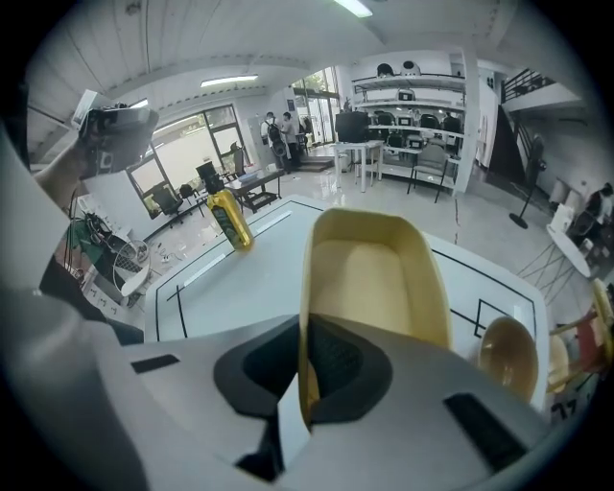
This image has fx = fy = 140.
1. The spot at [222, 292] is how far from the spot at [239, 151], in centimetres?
312.1 cm.
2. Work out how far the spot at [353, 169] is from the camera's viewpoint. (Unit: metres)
3.331 m.
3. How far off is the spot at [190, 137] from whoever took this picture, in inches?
119.4 in.
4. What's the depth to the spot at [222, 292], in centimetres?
25.7 cm.
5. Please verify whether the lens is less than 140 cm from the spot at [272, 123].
No.
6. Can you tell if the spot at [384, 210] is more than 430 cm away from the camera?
No.
